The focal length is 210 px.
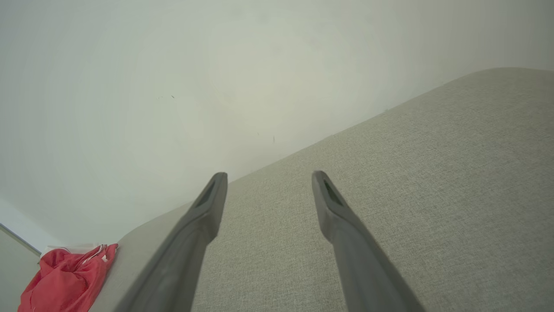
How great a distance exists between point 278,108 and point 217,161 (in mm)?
261

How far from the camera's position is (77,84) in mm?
592

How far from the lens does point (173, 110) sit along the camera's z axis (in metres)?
0.612

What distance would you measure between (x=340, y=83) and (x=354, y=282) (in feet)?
1.875

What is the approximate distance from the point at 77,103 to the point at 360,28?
82.3 centimetres

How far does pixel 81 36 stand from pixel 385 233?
826 mm

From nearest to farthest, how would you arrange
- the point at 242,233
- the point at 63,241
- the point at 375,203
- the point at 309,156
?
the point at 375,203 < the point at 242,233 < the point at 309,156 < the point at 63,241

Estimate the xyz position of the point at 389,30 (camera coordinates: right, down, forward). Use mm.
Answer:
(263, -336, 489)

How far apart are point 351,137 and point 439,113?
5.45 inches

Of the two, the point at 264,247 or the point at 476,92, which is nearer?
the point at 264,247

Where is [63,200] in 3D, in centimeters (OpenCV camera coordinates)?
(-85.4, 11.1, 80.8)

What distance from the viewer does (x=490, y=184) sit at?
7.71 inches

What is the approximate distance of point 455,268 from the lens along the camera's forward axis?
0.529ft

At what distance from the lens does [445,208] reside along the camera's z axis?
7.86 inches

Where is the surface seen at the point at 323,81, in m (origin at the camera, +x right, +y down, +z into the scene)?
(0.119, -0.238, 0.551)

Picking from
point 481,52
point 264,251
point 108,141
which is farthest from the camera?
point 108,141

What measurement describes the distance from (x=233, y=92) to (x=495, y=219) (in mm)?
571

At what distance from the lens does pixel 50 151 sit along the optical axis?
70.5 centimetres

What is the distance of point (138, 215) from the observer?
81.5 centimetres

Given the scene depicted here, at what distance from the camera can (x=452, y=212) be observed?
19.4 centimetres

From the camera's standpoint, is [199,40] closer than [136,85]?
Yes

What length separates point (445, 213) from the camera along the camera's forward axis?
19.7 cm

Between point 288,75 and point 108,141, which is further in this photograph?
point 108,141
